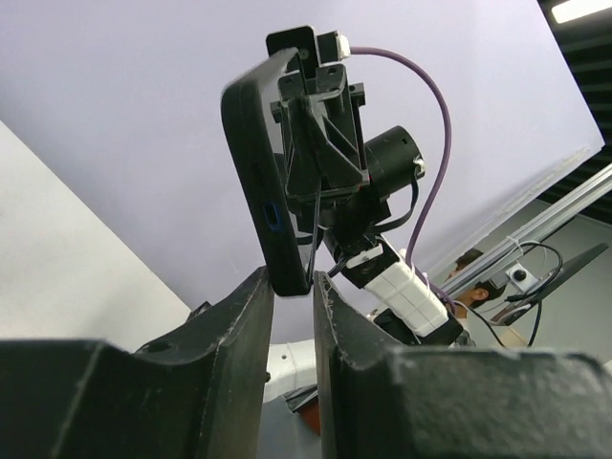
- camera depth of the spot at <609, 319> (cm): 250.1
- distance between the spot at <251, 404> and the spot at <532, 299> (cm): 65.1
- the spot at <120, 166> observed depth (cm): 72.1
- 3D dist the spot at <609, 319> to the spot at <120, 166> (cm): 307.9
- the spot at <24, 176> → the spot at <249, 233> length (cm): 39.4
- nearest pick (the spot at <498, 238>, the spot at <532, 299>): spot at <532, 299>
- range to the spot at <251, 404> (cm): 11.0
